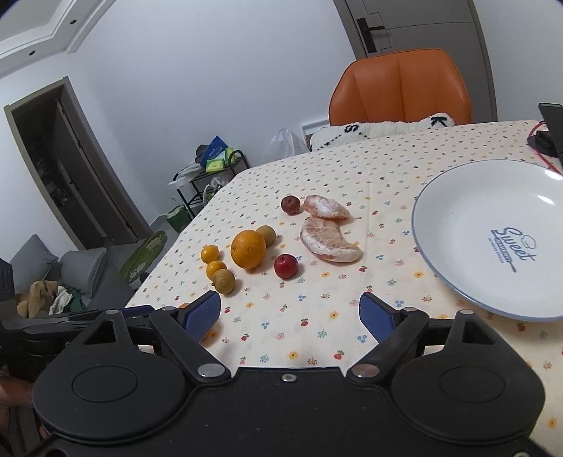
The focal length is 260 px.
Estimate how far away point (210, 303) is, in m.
0.123
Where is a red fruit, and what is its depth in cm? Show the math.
Pixel: (286, 266)
Opposite edges: (286, 253), (286, 280)
Apparent size = 280 - 253 = 27 px
Actual size ≈ 2.6 cm
Distance from the camera = focal length * actual size / apparent size = 260 * 2.6 / 27 = 25.0 cm
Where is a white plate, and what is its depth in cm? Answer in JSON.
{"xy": [493, 232], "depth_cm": 19.4}
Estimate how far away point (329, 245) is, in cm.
25.4
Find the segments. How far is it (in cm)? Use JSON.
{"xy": [329, 241], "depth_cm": 26.3}
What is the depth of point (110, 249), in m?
2.938
